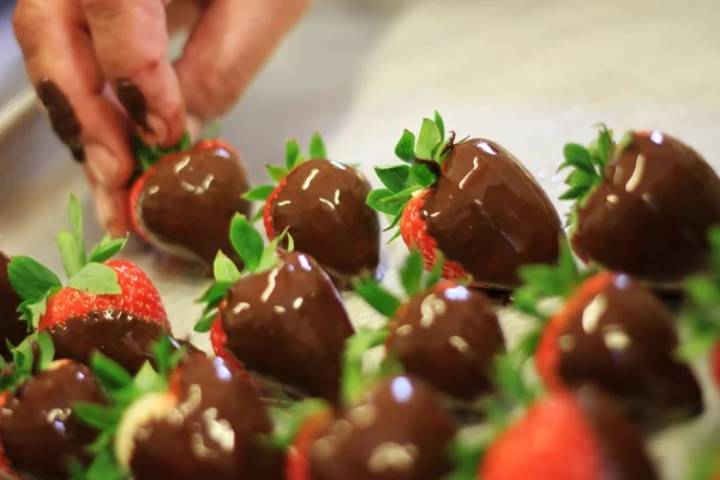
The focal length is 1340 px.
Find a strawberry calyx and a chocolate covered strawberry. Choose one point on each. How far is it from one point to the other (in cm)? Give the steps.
Strawberry calyx: at (73, 268), depth ≈ 35.8 cm
Chocolate covered strawberry: at (468, 208), depth ≈ 33.6 cm
Gap across the image ≈ 10.5 cm
Depth gap = 35.8 − 33.6 = 2.2 cm
Distance = √(gap across the image² + depth gap²) = √(10.5² + 2.2²) = 10.7 cm
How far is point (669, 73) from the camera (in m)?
0.456
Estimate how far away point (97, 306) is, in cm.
34.6
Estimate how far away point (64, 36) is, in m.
0.437
